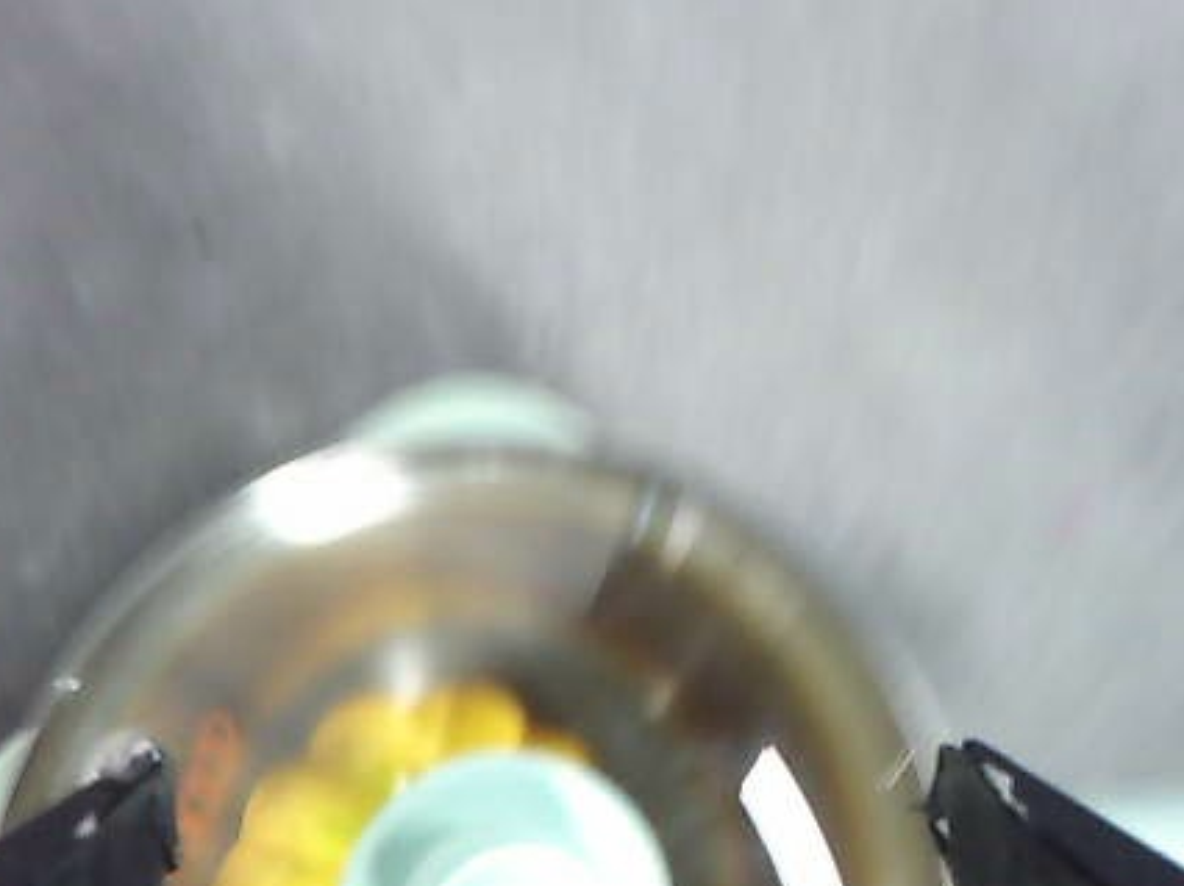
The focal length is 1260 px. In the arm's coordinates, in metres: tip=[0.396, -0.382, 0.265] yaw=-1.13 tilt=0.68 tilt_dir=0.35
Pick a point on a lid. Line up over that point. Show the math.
Lid: pixel (482, 787)
Going straight down, the gripper lands at: (540, 820)
Gap right in the picture ≈ -0.008 m
Gap up in the picture ≈ 0.006 m
Picture right, in the arm's axes = (cos(yaw), sin(yaw)) = (cos(-1.13), sin(-1.13)) = (0.427, -0.904)
Picture up, in the arm's axes = (-sin(yaw), cos(yaw)) = (0.904, 0.427)
Move = gap right * picture right + gap up * picture up = -0.008 * (0.427, -0.904) + 0.006 * (0.904, 0.427) = (0.002, 0.010) m
New position = tip + move = (0.396, -0.382) + (0.002, 0.010) = (0.398, -0.372) m
Distance to move = sqrt(0.002^2 + 0.010^2) = 0.010 m
Lined up before the move (within 0.02 m)? 0.010 < 0.02, so yes
